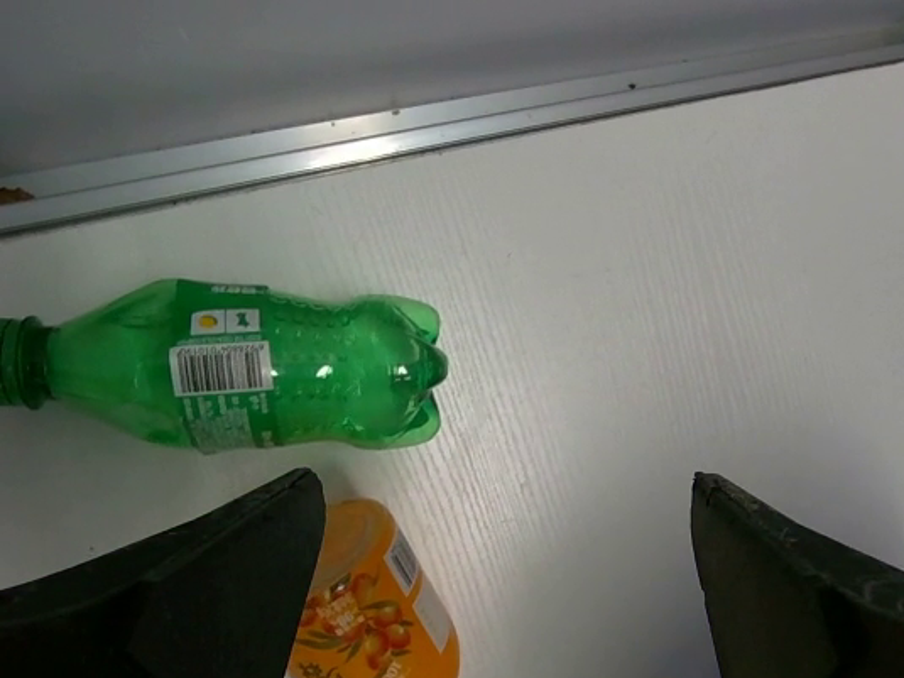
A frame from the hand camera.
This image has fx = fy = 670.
A scanner reads this picture one horizontal line at a time, beginning with the top line. Which of the green bottle near (186, 364) or the orange bottle near (374, 660) does it reach first? Answer: the green bottle
Of the orange bottle near (374, 660) and the green bottle near (186, 364), how many sit further left in the photo than the green bottle near (186, 364): one or none? Answer: none
If the arm swaps the places of the green bottle near (186, 364) and the orange bottle near (374, 660), which way does the orange bottle near (374, 660) travel in the image, left or right? Answer: left
